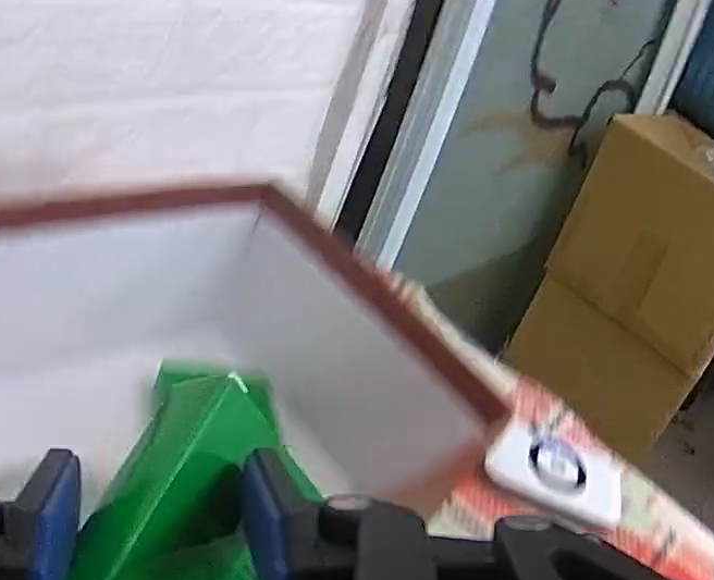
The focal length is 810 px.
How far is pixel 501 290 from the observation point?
4.452ft

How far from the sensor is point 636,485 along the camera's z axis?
52.7cm

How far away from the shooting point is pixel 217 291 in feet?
1.511

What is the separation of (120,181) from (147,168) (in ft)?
0.079

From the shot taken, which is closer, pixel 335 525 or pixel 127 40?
pixel 335 525

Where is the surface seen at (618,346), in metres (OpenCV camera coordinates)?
(0.443, 0.093, 1.311)

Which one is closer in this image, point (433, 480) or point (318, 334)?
point (433, 480)

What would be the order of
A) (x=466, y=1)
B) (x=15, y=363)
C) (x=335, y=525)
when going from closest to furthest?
(x=335, y=525)
(x=15, y=363)
(x=466, y=1)

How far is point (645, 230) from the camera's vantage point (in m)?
1.223

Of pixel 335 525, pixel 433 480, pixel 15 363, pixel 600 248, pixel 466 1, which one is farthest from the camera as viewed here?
pixel 600 248

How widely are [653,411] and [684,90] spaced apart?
63.7 centimetres

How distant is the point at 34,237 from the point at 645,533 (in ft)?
1.338

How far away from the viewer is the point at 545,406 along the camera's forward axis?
0.553m

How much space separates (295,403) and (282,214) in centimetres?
10.3

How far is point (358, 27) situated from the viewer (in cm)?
67.9

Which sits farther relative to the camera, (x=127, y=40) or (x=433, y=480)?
(x=127, y=40)

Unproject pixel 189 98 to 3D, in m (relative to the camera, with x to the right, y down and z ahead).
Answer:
(-0.118, -0.139, 0.567)

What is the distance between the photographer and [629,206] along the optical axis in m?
1.233

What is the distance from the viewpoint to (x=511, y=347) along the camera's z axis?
4.671ft

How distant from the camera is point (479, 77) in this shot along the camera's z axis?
88.3cm

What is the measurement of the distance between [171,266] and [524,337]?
1063 mm

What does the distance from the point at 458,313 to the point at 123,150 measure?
80.5cm

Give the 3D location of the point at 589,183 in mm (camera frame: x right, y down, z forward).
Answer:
(380, -166, 1268)
